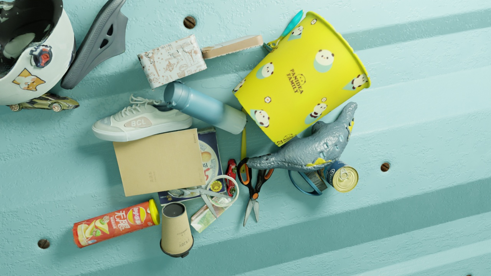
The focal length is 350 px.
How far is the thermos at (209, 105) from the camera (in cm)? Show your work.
Edges: (164, 90), (244, 128)
True span across the view ≈ 21.6 cm
Apparent span = √((244 - 164)² + (128 - 90)²) = 89 px
Depth = focal length × true span / apparent span = 350 × 21.6 / 89 = 84.9 cm
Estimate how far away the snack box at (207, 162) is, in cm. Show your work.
Edges: (158, 197), (225, 183)
True span across the view ≈ 18.1 cm
Apparent span = √((225 - 158)² + (197 - 183)²) = 68 px
Depth = focal length × true span / apparent span = 350 × 18.1 / 68 = 93.2 cm
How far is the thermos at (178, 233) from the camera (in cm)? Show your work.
Edges: (176, 202), (176, 257)
True span across the view ≈ 14.8 cm
Apparent span = 257 - 202 = 55 px
Depth = focal length × true span / apparent span = 350 × 14.8 / 55 = 94.2 cm
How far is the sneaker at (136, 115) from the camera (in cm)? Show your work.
Edges: (96, 136), (189, 115)
True span across the view ≈ 23.3 cm
Apparent span = √((189 - 96)² + (136 - 115)²) = 95 px
Depth = focal length × true span / apparent span = 350 × 23.3 / 95 = 85.8 cm
